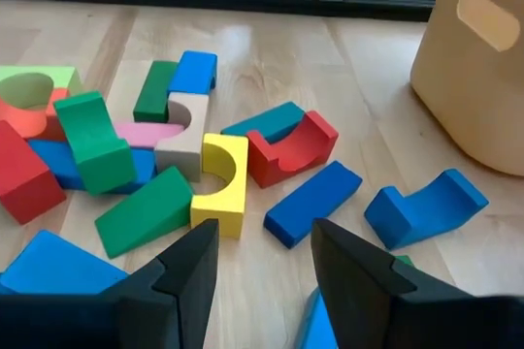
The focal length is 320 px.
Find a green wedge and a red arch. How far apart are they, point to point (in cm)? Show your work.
Green wedge: at (146, 210), depth ≈ 18.5 cm
Red arch: at (292, 154), depth ≈ 23.1 cm
Offset across the image ≈ 10.1 cm
Depth offset = 23.1 - 18.5 = 4.6 cm
Straight-line distance = √(offset across the image² + depth offset²) = √(10.1² + 4.6²) = 11.1 cm
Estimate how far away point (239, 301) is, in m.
0.168
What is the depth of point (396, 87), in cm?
31.4
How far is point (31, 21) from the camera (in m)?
0.349
